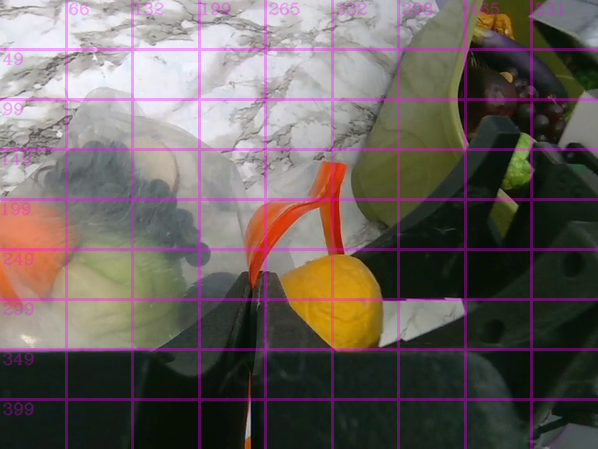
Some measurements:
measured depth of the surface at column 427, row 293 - 8.7 in
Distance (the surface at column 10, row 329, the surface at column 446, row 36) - 18.8 in
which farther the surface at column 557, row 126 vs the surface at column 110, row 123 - the surface at column 557, row 126
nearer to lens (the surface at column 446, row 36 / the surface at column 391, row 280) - the surface at column 391, row 280
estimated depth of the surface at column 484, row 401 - 1.3 in
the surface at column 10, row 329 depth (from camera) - 10.6 in
